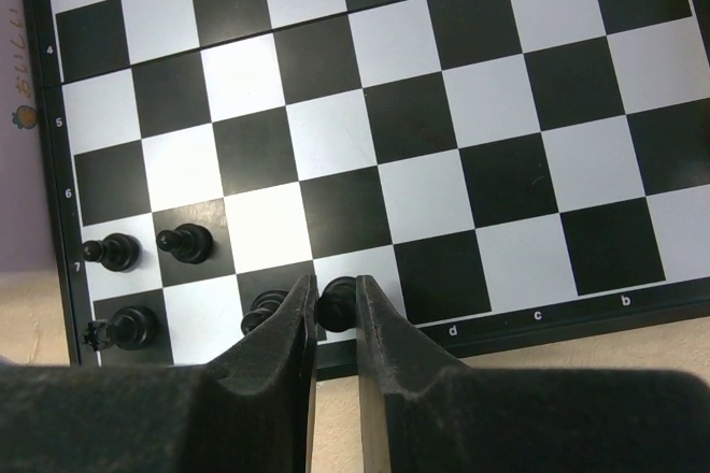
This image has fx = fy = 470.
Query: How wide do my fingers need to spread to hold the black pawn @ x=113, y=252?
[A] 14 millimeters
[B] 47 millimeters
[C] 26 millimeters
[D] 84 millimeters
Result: [A] 14 millimeters
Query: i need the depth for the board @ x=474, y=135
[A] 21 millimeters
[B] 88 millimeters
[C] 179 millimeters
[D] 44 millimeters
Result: [C] 179 millimeters
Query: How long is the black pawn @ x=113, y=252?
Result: 23 millimeters.
